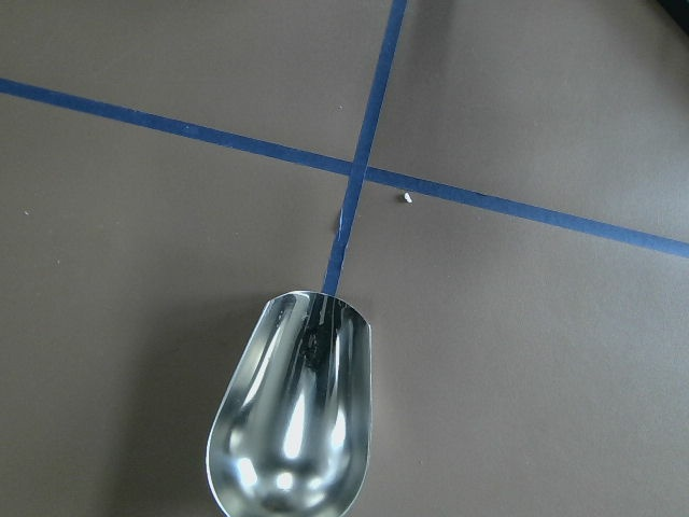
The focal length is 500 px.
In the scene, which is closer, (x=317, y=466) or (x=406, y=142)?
(x=317, y=466)

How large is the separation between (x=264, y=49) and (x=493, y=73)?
163mm

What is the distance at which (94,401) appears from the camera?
0.335 metres

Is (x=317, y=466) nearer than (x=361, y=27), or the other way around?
(x=317, y=466)

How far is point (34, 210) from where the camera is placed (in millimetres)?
341

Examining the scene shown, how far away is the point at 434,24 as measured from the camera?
1.162ft

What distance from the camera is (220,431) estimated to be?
301 mm

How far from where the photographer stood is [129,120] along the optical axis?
346 millimetres

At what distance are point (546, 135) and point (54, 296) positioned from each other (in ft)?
1.176

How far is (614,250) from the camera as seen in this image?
348 millimetres

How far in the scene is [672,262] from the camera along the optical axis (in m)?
0.349

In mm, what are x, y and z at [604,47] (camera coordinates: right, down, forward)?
(185, -150, 356)

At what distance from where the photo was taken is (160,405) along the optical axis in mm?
336

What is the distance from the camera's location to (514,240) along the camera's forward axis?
347mm

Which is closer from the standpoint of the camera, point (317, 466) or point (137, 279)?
point (317, 466)

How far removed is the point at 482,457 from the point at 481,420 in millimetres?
25

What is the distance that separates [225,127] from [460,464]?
28.3 cm

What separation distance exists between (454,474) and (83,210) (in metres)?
0.312

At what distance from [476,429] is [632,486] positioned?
11.5cm

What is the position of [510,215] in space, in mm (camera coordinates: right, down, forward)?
(115, -29, 348)

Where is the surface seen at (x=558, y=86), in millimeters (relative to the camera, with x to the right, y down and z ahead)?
(151, -121, 354)
